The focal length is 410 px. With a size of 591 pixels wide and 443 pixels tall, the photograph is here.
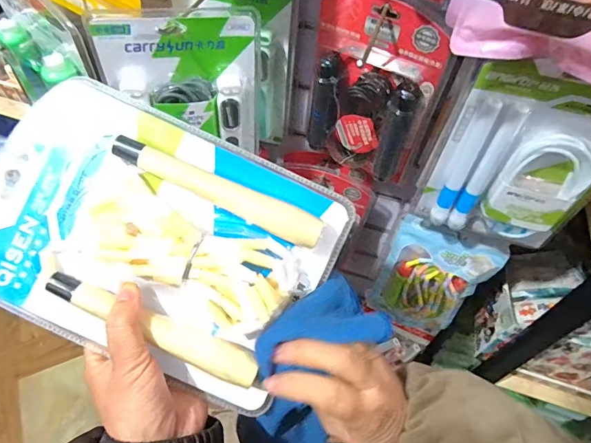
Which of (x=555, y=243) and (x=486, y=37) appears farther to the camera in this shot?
(x=555, y=243)

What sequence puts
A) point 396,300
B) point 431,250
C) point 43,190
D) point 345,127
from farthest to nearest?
point 396,300
point 431,250
point 345,127
point 43,190

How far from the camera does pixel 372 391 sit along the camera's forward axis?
11.06 inches

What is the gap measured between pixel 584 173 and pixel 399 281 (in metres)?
0.345

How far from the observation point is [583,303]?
70.4 centimetres

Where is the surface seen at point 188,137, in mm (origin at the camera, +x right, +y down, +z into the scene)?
(-79, -63, 297)

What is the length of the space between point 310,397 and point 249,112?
344 millimetres

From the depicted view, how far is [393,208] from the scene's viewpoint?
0.716 m

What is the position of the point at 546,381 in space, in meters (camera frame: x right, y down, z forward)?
(0.463, 0.296, 0.782)

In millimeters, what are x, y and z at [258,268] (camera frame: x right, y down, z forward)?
(-26, 32, 274)

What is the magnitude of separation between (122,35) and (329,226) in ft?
0.936

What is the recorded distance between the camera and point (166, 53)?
0.414 m

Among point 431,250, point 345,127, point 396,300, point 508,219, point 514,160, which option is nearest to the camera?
point 514,160

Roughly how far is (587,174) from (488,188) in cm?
9.0

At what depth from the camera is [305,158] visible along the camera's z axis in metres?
0.678

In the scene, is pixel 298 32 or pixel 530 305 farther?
pixel 530 305

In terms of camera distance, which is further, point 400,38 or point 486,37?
point 400,38

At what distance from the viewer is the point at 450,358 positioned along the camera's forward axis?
1063 millimetres

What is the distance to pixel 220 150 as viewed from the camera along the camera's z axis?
0.975 ft

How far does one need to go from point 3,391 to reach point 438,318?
4.414 ft

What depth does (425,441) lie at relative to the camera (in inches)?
11.48

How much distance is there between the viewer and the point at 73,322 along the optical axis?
0.943ft

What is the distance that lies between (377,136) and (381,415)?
357 mm
